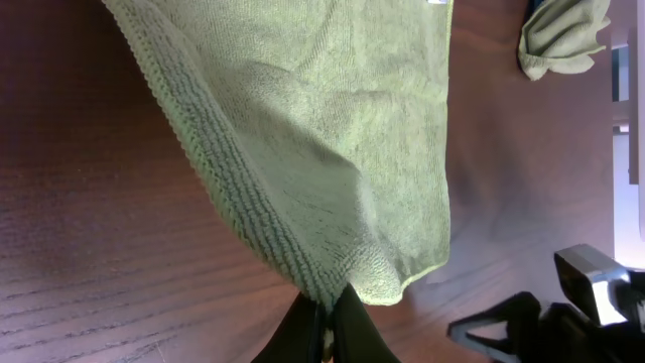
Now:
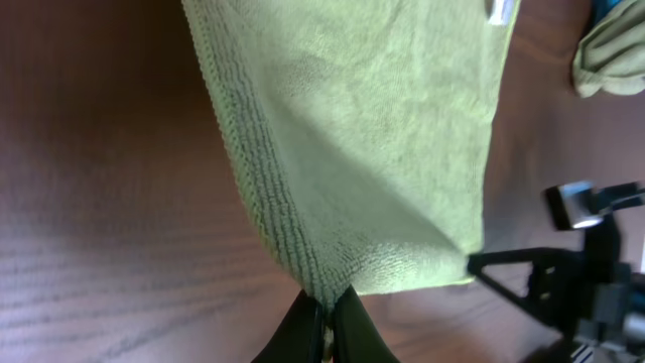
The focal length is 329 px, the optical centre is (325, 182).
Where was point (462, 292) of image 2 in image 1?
[435, 287]
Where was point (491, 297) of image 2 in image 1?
[464, 289]
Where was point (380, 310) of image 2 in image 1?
hidden
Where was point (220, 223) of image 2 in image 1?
[153, 256]
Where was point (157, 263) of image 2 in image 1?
[84, 308]
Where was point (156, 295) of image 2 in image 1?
[87, 342]
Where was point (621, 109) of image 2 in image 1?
[573, 87]
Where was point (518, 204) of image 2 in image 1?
[480, 192]
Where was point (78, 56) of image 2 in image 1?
out of view
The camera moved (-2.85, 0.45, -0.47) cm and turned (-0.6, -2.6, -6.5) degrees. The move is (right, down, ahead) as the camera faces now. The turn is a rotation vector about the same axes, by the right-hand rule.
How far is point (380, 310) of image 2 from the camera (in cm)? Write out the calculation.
Match in image 1: hidden, so can't triangulate
Estimated depth ≈ 26.2 cm
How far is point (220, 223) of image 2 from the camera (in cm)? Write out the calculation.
Match in image 1: (153, 256)
Lens distortion: small
Without the rotation = (153, 256) rotated by (0.6, 2.6, 6.5) degrees = (165, 232)
Disparity in x = 165 - 220 = -55 px
Pixels from centre = 165 - 325 = -160 px
Depth = (focal length * move right - pixels from centre * move ahead) / disparity = (329 * (-2.85) - (-160) * (-0.47)) / (-55) = (-937.65 - 75.2) / (-55) = -1012.85 / (-55) = 18.4 cm
